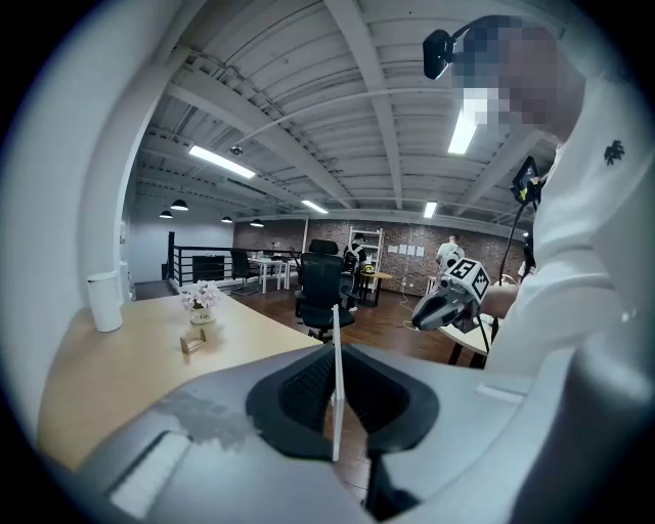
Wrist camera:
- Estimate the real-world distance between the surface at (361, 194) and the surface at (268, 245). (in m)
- My estimate is 3.856 m.
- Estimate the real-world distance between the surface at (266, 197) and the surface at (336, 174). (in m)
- My estimate is 2.594 m.
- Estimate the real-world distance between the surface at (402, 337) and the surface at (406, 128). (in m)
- My estimate is 3.028 m.
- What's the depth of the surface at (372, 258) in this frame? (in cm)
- 472.4 cm or so.
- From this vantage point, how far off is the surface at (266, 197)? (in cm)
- About 463.6 cm from the camera.
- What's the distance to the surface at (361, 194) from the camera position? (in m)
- Estimated at 4.332 m.
